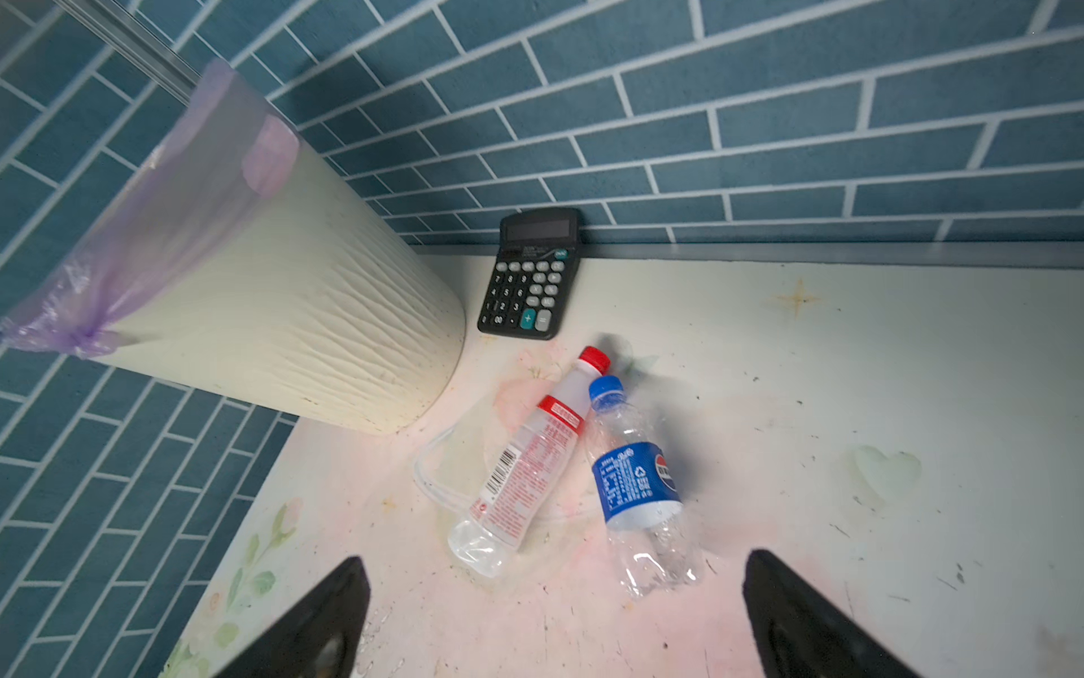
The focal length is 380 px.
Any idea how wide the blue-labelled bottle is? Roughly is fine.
5 cm
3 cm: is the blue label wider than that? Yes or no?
Yes
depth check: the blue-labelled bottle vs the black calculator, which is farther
The black calculator
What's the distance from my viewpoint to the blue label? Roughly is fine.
27 cm
